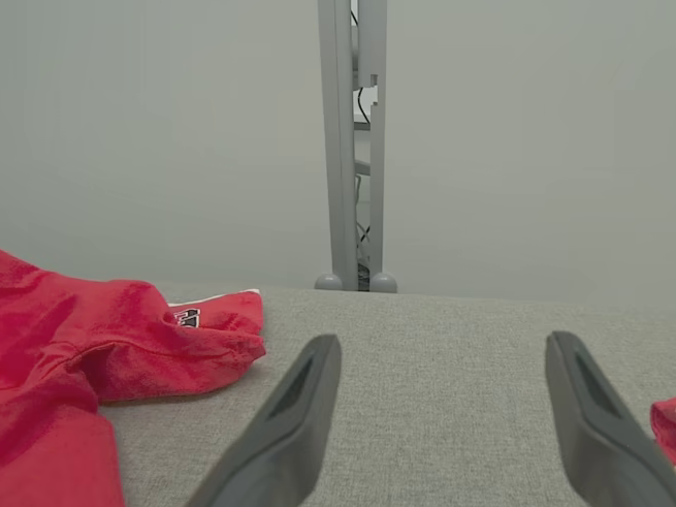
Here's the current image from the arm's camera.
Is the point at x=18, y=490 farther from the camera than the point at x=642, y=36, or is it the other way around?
point at x=642, y=36
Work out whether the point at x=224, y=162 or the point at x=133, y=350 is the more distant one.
point at x=224, y=162
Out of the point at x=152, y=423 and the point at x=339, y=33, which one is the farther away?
point at x=339, y=33
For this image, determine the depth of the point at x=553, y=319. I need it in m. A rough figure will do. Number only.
0.36
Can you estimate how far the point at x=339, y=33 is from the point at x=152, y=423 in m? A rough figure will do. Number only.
0.50
